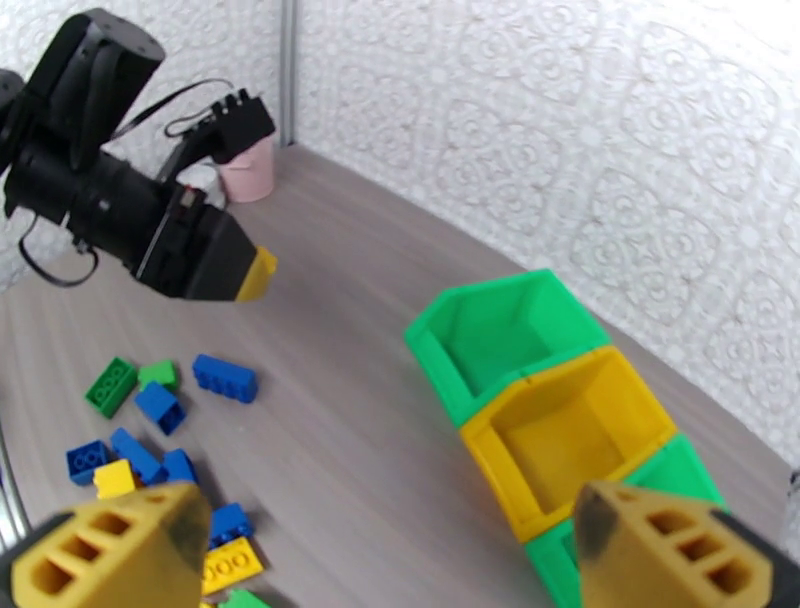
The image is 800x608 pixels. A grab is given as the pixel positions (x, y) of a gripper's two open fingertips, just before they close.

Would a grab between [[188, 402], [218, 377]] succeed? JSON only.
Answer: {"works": false, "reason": "finger_hits_object"}

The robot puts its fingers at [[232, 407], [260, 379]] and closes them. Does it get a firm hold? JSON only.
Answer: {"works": true}

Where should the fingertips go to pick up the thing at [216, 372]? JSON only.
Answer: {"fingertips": [[231, 418], [255, 364]]}

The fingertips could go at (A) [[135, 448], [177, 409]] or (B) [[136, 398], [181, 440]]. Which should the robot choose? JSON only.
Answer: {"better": "B", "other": "finger_hits_object"}

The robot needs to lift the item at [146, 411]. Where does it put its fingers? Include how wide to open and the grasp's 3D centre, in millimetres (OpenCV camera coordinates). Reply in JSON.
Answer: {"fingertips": [[145, 431], [179, 395]], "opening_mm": 54, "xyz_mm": [-229, 103, 353]}

